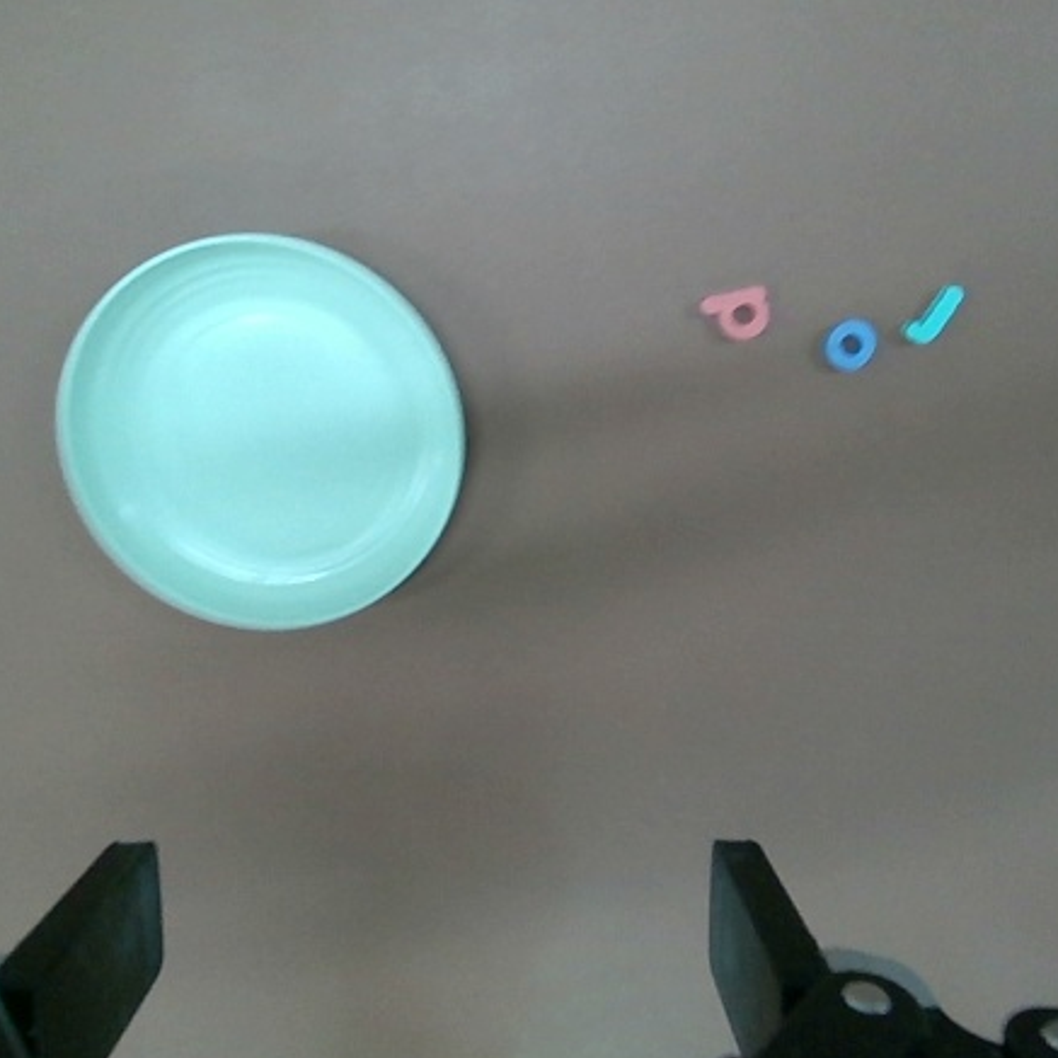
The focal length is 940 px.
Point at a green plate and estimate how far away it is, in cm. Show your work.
Location: (260, 403)
Edges: (56, 432), (463, 432)
Apparent size = 463 - 56 = 407 px
True size: about 19.8 cm
Distance = focal length * true size / apparent size = 940 * 19.8 / 407 = 45.7 cm
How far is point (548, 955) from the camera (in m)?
0.580
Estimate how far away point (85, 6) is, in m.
0.427
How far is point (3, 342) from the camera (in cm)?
47.0
